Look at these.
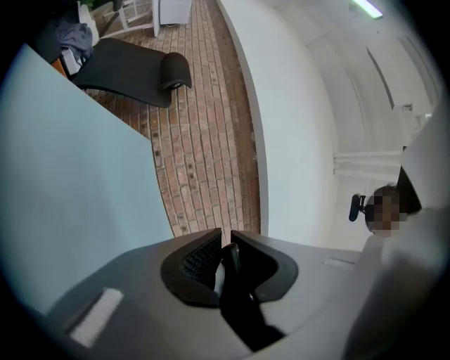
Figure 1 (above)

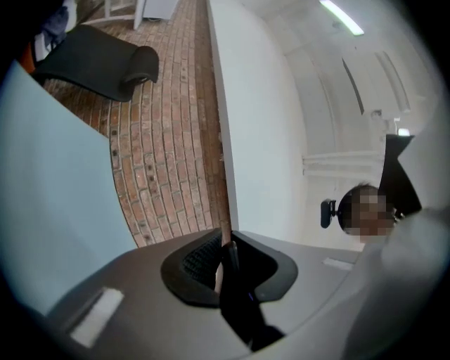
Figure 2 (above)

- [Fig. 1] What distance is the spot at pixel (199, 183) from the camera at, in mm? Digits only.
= 656
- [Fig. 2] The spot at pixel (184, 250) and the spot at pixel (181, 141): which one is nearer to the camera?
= spot at pixel (184, 250)
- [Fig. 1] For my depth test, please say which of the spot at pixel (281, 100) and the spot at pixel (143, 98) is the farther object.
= spot at pixel (281, 100)
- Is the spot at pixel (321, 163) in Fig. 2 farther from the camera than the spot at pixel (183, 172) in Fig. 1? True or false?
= True
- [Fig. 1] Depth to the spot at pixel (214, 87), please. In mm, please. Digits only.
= 603
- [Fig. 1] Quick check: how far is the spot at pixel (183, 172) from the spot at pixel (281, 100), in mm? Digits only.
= 868
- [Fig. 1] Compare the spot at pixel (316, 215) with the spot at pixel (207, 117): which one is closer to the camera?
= spot at pixel (207, 117)
